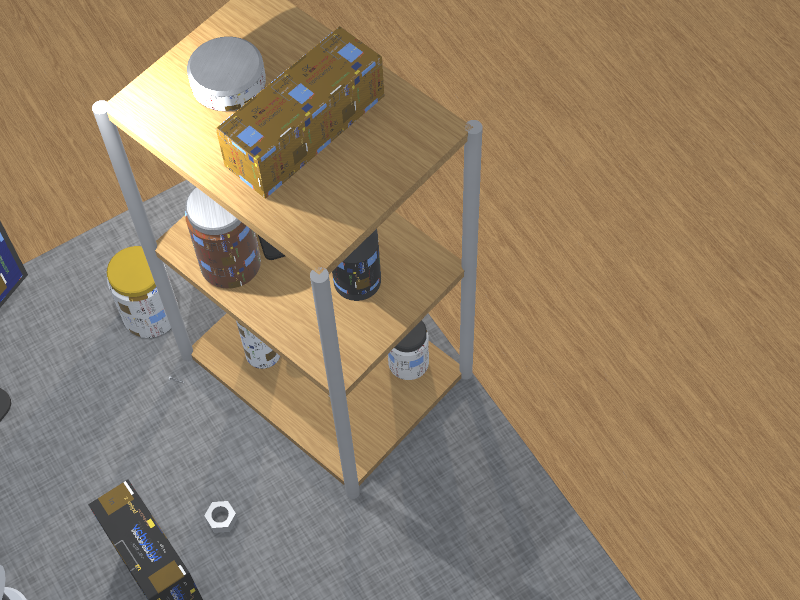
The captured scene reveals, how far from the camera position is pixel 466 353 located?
197.4 cm

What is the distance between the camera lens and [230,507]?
1.94 m

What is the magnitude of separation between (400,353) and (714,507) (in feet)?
3.89

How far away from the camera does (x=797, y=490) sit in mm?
2891

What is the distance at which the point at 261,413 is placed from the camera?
2014 mm

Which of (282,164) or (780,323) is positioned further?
(780,323)

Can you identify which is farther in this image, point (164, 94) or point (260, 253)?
point (260, 253)

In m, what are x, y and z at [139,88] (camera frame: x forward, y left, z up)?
(1.561, 0.295, 0.240)

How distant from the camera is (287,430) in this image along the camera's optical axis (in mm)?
1997

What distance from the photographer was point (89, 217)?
10.759ft

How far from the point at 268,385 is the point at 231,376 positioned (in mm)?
58

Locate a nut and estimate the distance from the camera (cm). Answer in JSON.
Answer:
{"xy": [215, 510], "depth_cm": 194.4}

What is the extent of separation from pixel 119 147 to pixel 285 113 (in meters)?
0.26

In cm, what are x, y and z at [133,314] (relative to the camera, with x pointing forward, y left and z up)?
(202.8, 39.3, -2.1)

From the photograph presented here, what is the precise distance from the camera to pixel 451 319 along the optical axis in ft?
10.22

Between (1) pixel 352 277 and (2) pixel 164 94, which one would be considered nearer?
(2) pixel 164 94

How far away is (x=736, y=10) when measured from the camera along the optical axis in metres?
3.54

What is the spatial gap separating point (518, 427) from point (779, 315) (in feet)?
2.15
